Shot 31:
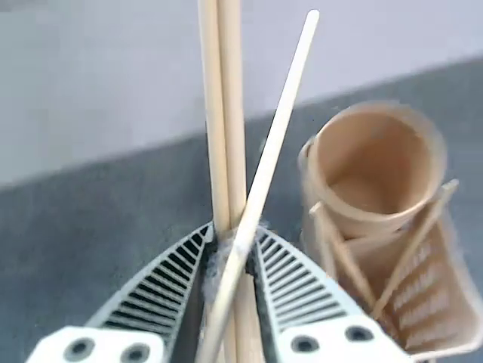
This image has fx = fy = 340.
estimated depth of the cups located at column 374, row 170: 26.4 cm
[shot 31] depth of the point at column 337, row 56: 40.3 cm
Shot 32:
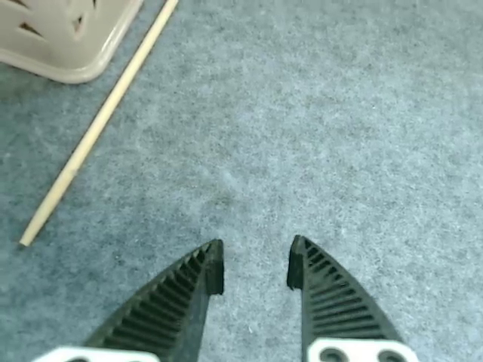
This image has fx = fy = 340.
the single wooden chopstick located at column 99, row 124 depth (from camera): 17.1 cm
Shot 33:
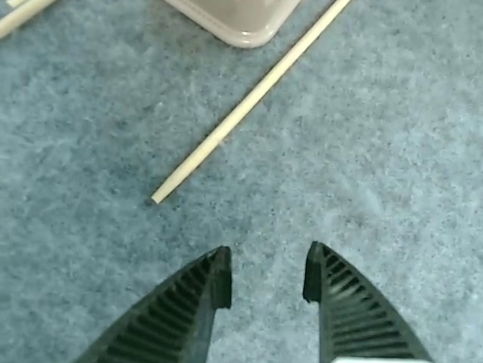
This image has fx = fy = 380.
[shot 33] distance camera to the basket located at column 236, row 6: 17.0 cm
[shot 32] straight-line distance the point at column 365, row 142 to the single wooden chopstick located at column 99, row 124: 14.8 cm
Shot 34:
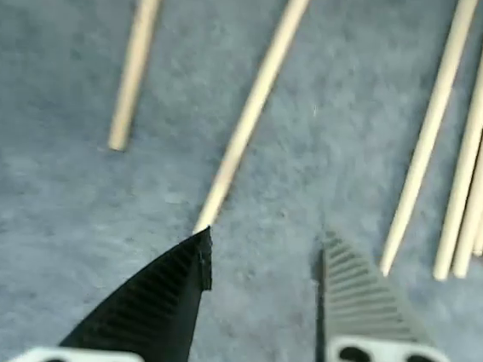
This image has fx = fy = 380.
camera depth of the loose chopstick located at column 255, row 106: 14.9 cm
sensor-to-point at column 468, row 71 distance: 14.3 cm
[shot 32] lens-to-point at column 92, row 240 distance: 15.6 cm
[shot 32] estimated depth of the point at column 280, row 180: 18.4 cm
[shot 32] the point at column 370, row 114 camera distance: 21.3 cm
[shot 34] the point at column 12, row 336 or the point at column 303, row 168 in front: The point at column 303, row 168
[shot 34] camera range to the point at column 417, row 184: 15.6 cm
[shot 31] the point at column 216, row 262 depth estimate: 12.1 cm
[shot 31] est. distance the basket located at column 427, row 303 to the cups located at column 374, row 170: 10.3 cm
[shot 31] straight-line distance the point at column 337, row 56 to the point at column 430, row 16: 10.7 cm
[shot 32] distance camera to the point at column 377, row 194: 19.3 cm
